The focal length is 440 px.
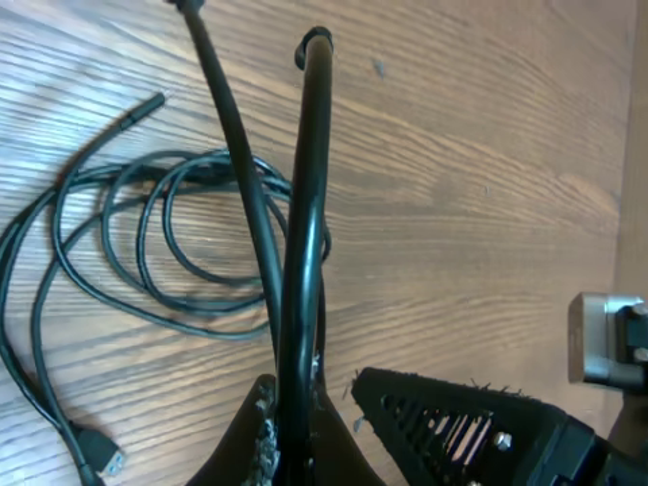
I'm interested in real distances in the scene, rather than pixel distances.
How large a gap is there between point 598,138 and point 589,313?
617mm

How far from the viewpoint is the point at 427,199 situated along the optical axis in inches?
16.80

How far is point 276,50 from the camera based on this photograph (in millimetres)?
305

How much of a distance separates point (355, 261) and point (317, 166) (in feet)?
0.967

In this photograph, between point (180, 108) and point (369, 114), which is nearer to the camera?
point (180, 108)

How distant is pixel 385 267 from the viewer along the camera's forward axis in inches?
15.53

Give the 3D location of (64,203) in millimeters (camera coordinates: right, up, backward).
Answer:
(-138, 21, -223)

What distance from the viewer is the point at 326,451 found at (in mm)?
62

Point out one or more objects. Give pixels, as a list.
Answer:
- cables (132, 231)

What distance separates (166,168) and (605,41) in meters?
0.734

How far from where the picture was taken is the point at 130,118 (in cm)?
24.1

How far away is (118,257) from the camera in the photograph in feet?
0.797

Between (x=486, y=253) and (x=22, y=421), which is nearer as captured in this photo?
(x=22, y=421)

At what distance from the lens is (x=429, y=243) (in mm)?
434

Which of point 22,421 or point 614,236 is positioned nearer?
point 22,421

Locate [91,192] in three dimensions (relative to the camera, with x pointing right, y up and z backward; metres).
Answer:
(-0.127, 0.028, -0.231)

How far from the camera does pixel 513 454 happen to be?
163 millimetres

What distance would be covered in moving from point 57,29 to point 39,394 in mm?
191
